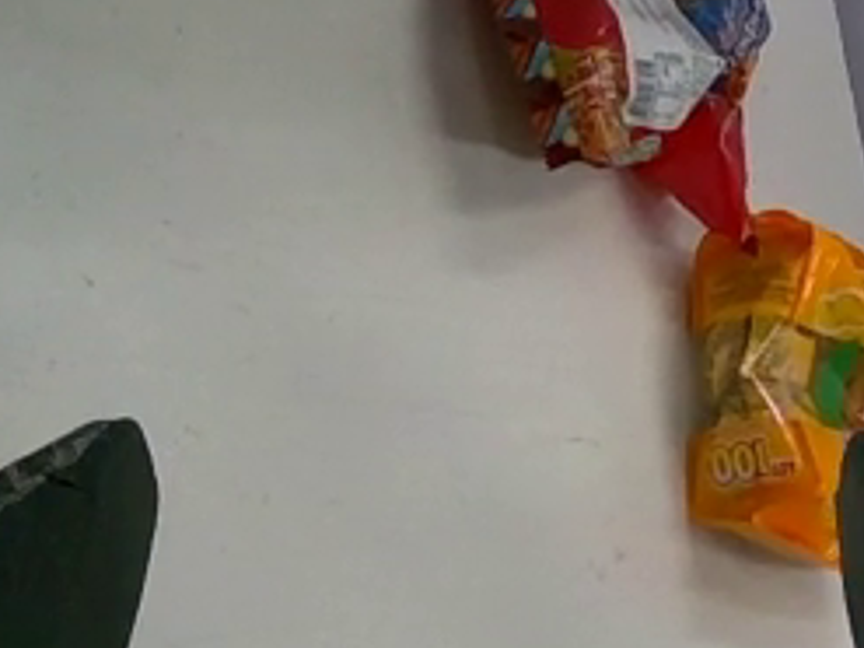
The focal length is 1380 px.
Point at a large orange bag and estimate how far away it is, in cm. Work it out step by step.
Position in the image: (816, 373)
Edge pixels: (820, 225), (820, 562)
Size in pixels = 562 - 225 = 337 px
Actual size ~ 15.6 cm
Distance from the camera = focal length * actual size / size in pixels = 1380 * 15.6 / 337 = 63.9 cm
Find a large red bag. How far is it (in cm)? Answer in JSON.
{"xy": [599, 12], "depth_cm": 53.9}
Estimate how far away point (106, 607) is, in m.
0.138
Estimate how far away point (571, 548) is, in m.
0.563
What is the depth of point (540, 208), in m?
0.599
